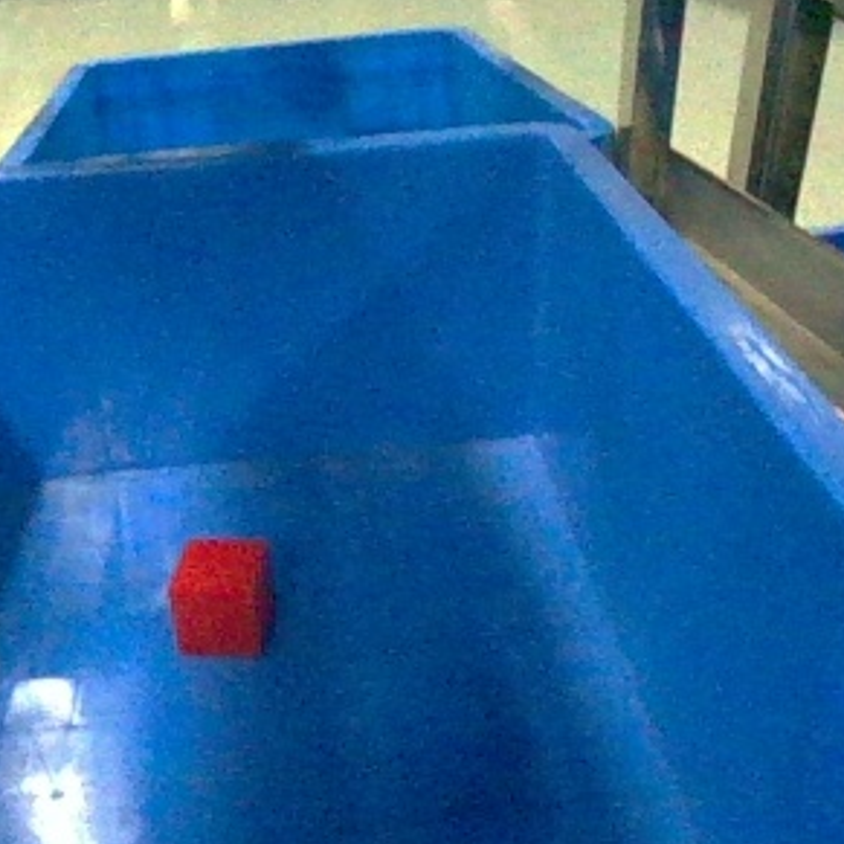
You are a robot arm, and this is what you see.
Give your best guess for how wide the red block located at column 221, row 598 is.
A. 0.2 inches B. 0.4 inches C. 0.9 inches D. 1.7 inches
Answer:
D
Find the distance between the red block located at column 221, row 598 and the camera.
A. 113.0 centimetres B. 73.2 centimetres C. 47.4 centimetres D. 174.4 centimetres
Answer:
C
